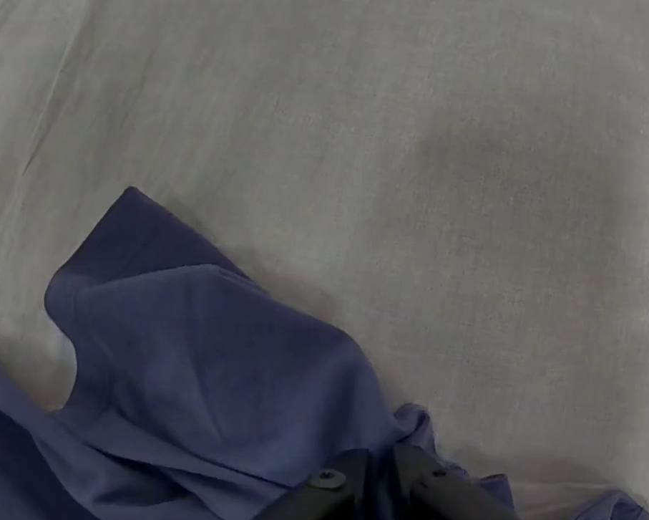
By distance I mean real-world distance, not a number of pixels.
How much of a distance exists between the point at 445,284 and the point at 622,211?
0.277ft

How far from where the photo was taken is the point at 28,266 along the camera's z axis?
0.161 meters

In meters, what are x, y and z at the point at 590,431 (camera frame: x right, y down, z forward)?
(0.097, 0.064, 0.119)

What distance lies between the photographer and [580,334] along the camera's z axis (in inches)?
5.05

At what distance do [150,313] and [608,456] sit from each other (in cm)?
17.4

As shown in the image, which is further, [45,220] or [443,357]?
[45,220]

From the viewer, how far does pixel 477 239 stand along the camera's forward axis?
141mm

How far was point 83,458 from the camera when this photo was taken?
12.7 cm

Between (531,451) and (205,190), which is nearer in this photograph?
(531,451)

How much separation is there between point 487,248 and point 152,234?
0.408ft

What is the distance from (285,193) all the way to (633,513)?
0.609ft

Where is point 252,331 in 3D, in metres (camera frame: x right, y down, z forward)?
(-0.023, 0.022, 0.125)

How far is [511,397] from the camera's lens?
12.7 cm

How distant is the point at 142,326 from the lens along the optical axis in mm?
128

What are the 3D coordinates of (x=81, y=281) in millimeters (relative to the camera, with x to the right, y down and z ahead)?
(-93, 7, 139)

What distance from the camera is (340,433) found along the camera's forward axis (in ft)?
0.379

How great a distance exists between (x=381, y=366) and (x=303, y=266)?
0.045 m

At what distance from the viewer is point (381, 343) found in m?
0.137

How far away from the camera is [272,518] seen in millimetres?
70

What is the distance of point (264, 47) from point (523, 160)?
12.5cm
